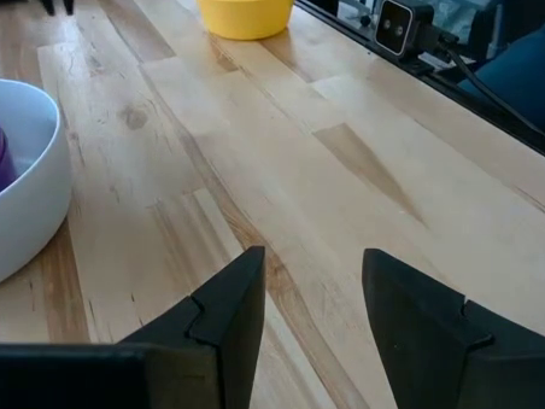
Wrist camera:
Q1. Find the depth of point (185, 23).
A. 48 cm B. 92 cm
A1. A

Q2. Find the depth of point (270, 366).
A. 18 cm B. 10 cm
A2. A

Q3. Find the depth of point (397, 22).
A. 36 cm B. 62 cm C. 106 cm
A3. A

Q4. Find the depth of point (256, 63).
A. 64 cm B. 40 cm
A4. B

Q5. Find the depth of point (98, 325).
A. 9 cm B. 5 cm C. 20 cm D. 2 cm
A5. C

